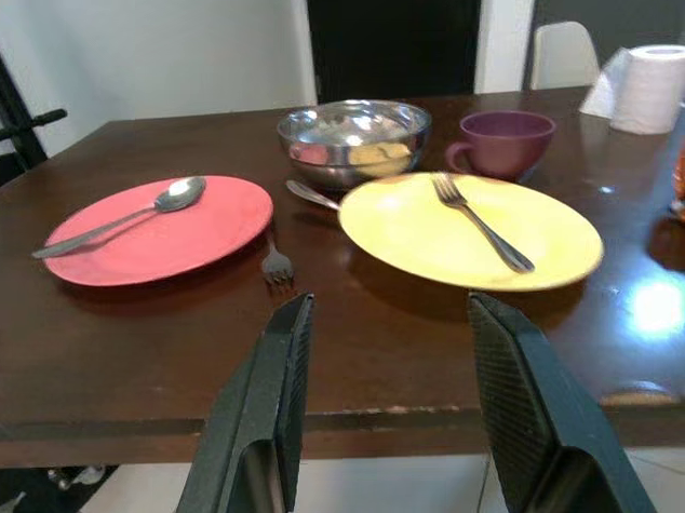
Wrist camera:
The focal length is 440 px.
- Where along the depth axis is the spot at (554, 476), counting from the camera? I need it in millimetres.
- 68 mm
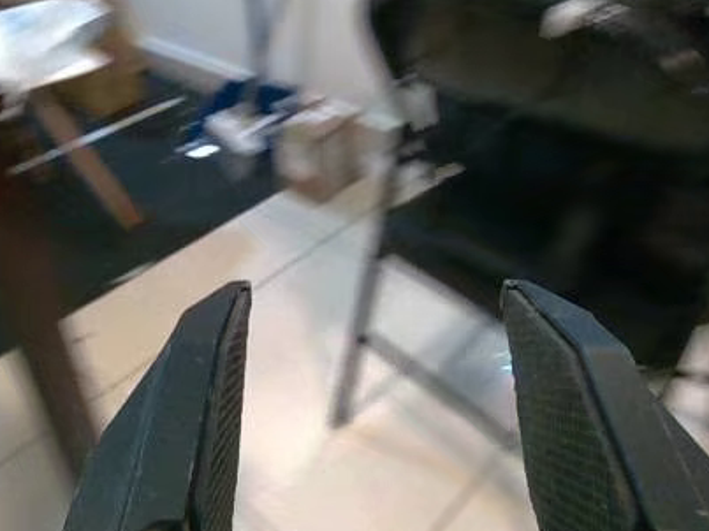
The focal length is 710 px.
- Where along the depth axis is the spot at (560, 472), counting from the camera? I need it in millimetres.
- 89 mm
